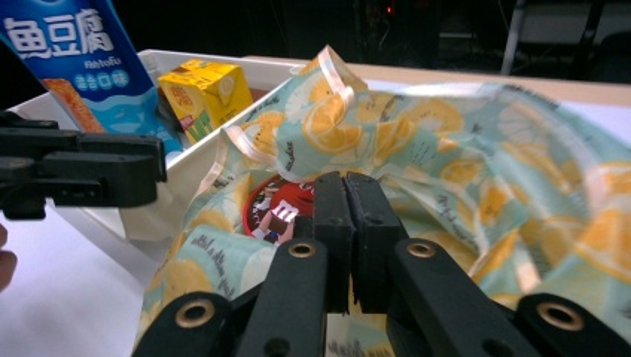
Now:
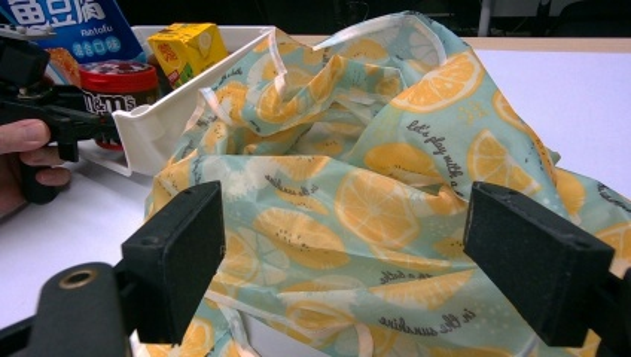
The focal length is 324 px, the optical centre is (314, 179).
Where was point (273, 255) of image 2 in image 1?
out of view
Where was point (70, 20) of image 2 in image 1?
[74, 49]
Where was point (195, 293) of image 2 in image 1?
on the gripper
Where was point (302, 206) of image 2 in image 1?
out of view
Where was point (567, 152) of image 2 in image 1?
out of view
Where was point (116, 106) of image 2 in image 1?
hidden
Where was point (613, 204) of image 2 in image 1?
out of view
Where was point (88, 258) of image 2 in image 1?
out of view
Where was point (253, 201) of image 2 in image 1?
out of view
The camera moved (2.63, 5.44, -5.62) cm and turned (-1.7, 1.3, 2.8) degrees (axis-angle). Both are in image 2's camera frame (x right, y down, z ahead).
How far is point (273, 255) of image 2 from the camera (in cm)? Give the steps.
Same point in image 1: out of view, so can't triangulate
Depth ~ 16.3 cm
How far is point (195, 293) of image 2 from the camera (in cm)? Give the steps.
Same point in image 1: it moves with the camera, so can't triangulate
Depth ~ 7.7 cm
